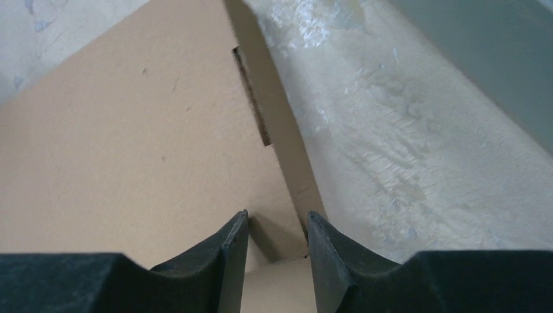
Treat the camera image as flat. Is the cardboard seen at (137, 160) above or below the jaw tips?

above

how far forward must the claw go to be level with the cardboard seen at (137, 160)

0.041 m

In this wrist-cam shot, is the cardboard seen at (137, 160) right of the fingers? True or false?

false

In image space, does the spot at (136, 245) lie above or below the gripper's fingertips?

below

